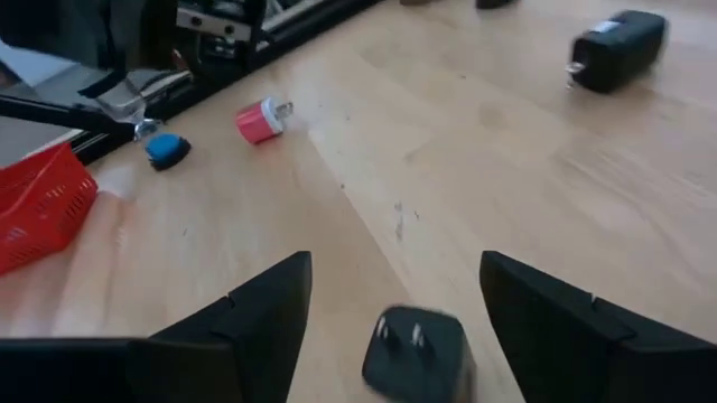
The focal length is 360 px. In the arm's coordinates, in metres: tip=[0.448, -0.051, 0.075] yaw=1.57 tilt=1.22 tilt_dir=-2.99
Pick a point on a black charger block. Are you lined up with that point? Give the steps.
Black charger block: pixel (419, 365)
Going straight down, the gripper lands at: (424, 320)
Error right in the image ≈ -0.004 m
Error up in the image ≈ -0.015 m
Image right, in the arm's axes = (cos(yaw), sin(yaw)) = (cos(1.57), sin(1.57)) = (0.001, 1.000)
Image up, in the arm's axes = (-sin(yaw), cos(yaw)) = (-1.000, 0.001)
Move = error right * image right + error up * image up = -0.004 * (0.001, 1.000) + (-0.015) * (-1.000, 0.001) = (0.015, -0.004) m
Target = tip + move = (0.448, -0.051) + (0.015, -0.004) = (0.463, -0.055) m
Distance to move = sqrt(0.015^2 + (-0.004)^2) = 0.016 m
Lined up (within 0.02 m)? 0.016 < 0.02, so yes
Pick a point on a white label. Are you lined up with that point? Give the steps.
White label: pixel (606, 26)
Going straight down, the gripper lands at: (424, 320)
Error right in the image ≈ 0.136 m
Error up in the image ≈ 0.166 m
Image right, in the arm's axes = (cos(yaw), sin(yaw)) = (cos(1.57), sin(1.57)) = (0.001, 1.000)
Image up, in the arm's axes = (-sin(yaw), cos(yaw)) = (-1.000, 0.001)
Move = error right * image right + error up * image up = 0.136 * (0.001, 1.000) + 0.166 * (-1.000, 0.001) = (-0.166, 0.136) m
Target = tip + move = (0.448, -0.051) + (-0.166, 0.136) = (0.282, 0.085) m
Distance to move = sqrt((-0.166)^2 + 0.136^2) = 0.215 m
Lined up (within 0.02 m)? 0.215 >= 0.02, so no
